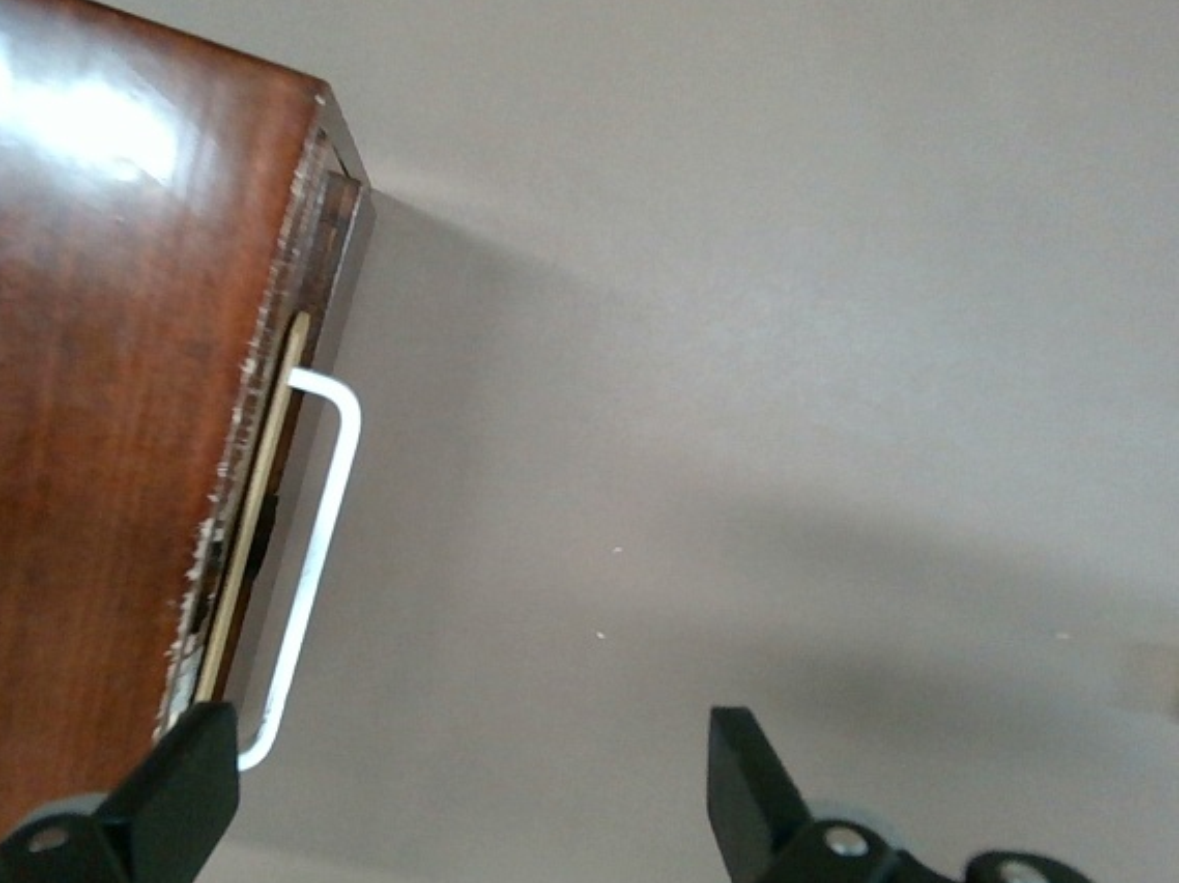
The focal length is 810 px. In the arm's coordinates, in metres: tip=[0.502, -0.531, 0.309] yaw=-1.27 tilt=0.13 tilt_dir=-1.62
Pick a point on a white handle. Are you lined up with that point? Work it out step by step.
White handle: at (305, 382)
Where the gripper would land: (438, 480)
Error right in the image ≈ -0.051 m
Error up in the image ≈ 0.068 m
Image right, in the arm's axes = (cos(yaw), sin(yaw)) = (cos(-1.27), sin(-1.27)) = (0.296, -0.955)
Image up, in the arm's axes = (-sin(yaw), cos(yaw)) = (0.955, 0.296)
Move = error right × image right + error up × image up = -0.051 × (0.296, -0.955) + 0.068 × (0.955, 0.296) = (0.050, 0.069) m
Target = tip + move = (0.502, -0.531) + (0.050, 0.069) = (0.552, -0.462) m
Distance to move = √(0.050² + 0.069²) = 0.085 m
Lined up (within 0.02 m)? 0.085 ≥ 0.02, so no
